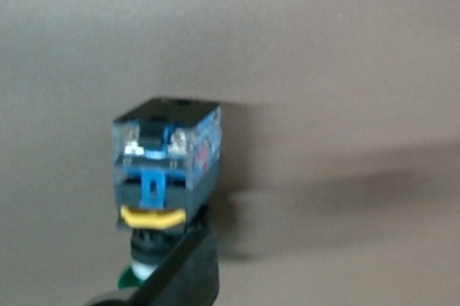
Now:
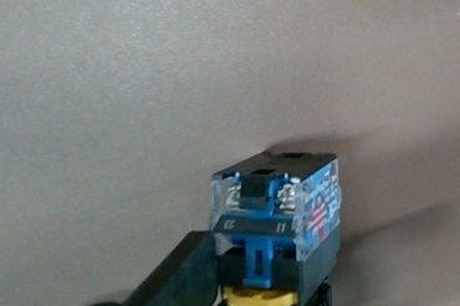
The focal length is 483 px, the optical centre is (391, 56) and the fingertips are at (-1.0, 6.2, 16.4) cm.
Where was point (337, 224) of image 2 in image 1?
[218, 159]
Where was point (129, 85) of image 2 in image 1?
[54, 17]
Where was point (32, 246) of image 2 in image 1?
out of view
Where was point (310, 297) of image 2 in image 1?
[194, 215]
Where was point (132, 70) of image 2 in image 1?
[58, 5]
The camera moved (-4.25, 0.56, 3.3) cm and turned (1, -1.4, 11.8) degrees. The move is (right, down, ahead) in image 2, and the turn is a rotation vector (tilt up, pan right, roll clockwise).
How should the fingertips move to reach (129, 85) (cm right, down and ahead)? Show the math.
Match in image 1: (54, 17)
Lens distortion: small
With the camera's turn undone = (54, 17) rotated by (-1, 1.4, -11.8) degrees = (71, 93)
Shift in x = 71 - 129 = -58 px
Pixels from centre = 71 - 391 = -320 px
Depth = (focal length * move right - pixels from centre * move ahead) / shift = (483 * (-4.25) - (-320) * 3.3) / (-58) = (-2052.75 - (-1056)) / (-58) = -996.75 / (-58) = 17.2 cm
Right of the camera = (x - centre x) * depth / focal length = (129 - 391) * 17.2 / 483 = -9.3 cm
Down from the camera = (y - centre y) * depth / focal length = (85 - 56) * 17.2 / 483 = 1.0 cm
From the fingertips = (right, down, depth) - fingertips = (-9.3, 1.0, 17.2) - (-1.0, 6.2, 16.4) = (-8.3, -5.2, 0.8) cm
If I closed now, would that point be between the fingertips? no
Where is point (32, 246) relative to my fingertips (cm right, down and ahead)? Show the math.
Match in image 1: out of view, so can't triangulate
Depth by eye ≈ 17.4 cm
Right of the camera ≈ -13.1 cm
Down from the camera ≈ 6.9 cm
From the fingertips = (right, down, depth) - fingertips = (-13.1, 6.9, 17.4) - (-1.0, 6.2, 16.4) = (-12.1, 0.7, 1.0) cm
If I closed now, would that point be between the fingertips? no
